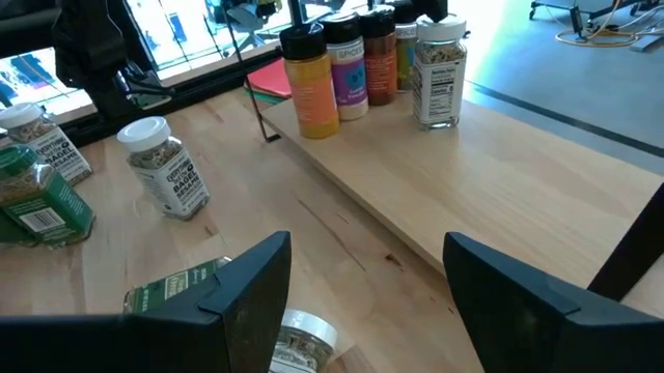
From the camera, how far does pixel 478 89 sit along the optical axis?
2.123 meters

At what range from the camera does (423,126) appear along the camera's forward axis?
1.182ft

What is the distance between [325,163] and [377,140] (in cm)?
6.4

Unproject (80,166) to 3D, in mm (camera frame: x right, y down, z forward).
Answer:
(-353, -31, 456)

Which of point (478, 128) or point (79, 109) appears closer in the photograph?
point (478, 128)

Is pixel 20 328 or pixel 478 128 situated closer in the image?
pixel 20 328

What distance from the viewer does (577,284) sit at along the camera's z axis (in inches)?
8.36

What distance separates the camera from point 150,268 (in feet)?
1.072

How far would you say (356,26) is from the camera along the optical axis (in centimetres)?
33.9

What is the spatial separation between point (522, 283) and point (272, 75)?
60.1 cm

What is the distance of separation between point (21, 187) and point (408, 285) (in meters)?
0.368

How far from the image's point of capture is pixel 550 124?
5.706 feet

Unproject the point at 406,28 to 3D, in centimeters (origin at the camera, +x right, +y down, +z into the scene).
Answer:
(7.7, -18.2, 37.9)

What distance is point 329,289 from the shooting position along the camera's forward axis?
0.935 feet

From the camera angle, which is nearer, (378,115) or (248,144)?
(378,115)

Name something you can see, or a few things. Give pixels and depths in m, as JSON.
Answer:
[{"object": "black lid", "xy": [303, 42], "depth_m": 0.311}]

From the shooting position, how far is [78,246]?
1.194 feet

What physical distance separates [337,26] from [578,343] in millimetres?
335
